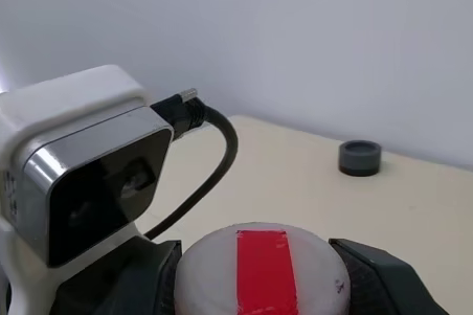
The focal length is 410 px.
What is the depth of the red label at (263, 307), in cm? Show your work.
True size: about 1.1 cm
Opposite edges: (238, 307), (296, 307)
Size in pixels = 296 - 238 = 58 px
Depth = focal length * true size / size in pixels = 410 * 1.1 / 58 = 7.8 cm
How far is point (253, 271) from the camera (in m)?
0.08
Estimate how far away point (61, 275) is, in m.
0.15
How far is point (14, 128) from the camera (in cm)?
10.2
